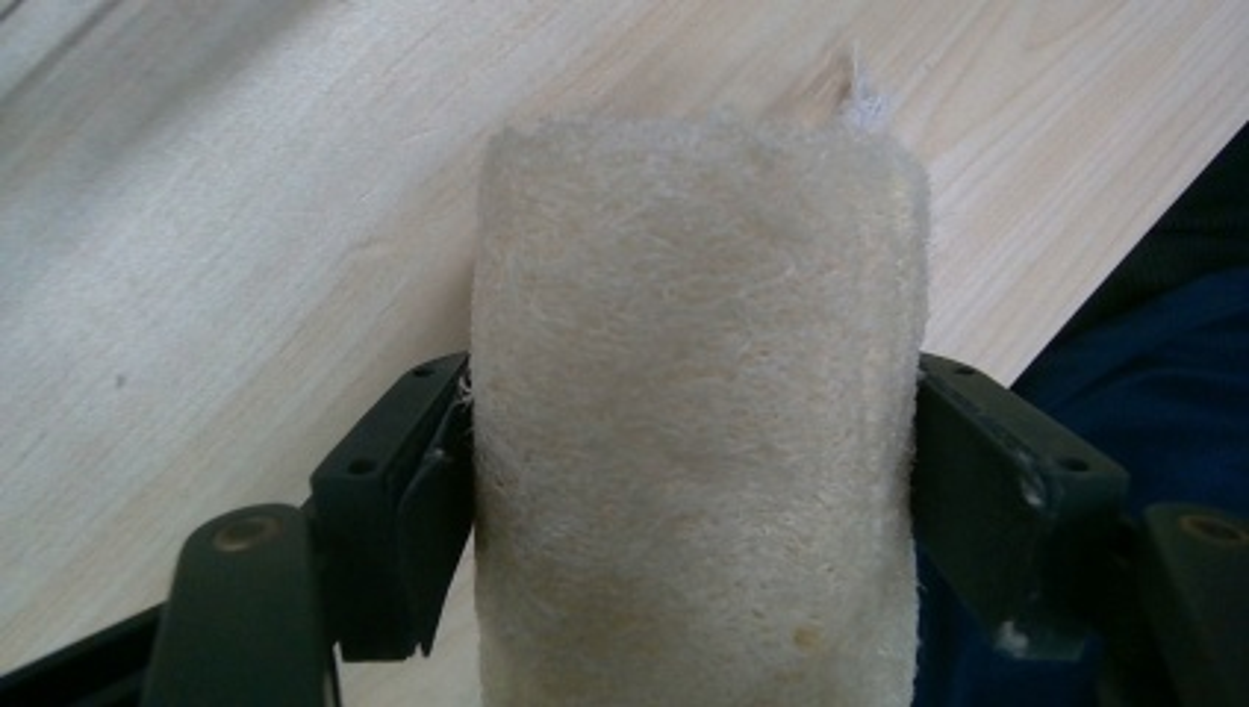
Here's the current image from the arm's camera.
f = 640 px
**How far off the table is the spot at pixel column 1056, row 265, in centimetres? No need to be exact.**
The spot at pixel column 1056, row 265 is 0 cm above the table.

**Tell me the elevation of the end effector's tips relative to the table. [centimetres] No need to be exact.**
The fingertips are 3 cm off the table.

